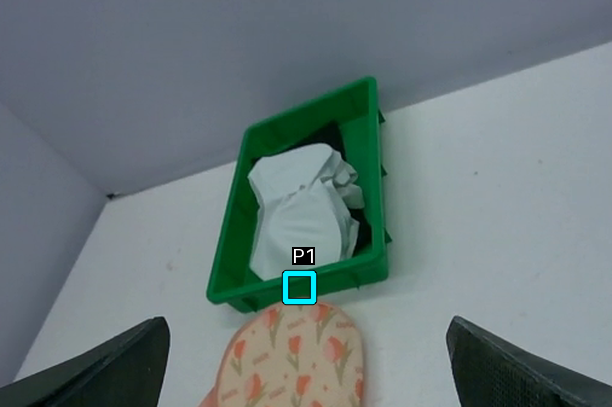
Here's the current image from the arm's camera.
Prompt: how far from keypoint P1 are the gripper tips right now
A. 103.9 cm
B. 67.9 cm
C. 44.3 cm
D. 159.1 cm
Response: C. 44.3 cm

